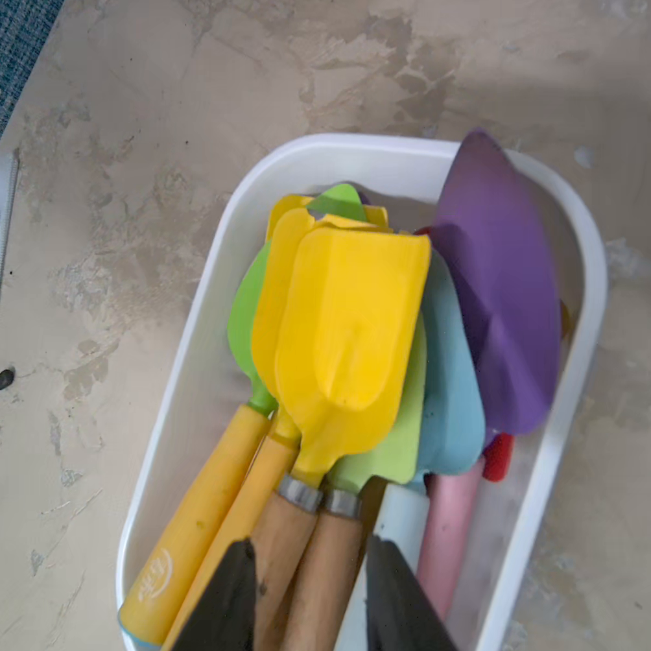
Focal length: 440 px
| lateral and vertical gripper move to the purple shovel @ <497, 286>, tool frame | Right by 6.7 cm and up by 2.8 cm |
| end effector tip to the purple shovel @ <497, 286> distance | 11.1 cm |
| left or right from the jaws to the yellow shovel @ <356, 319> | Right |
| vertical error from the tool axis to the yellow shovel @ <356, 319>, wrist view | Up by 0.8 cm |
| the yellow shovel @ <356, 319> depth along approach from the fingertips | 9.8 cm |
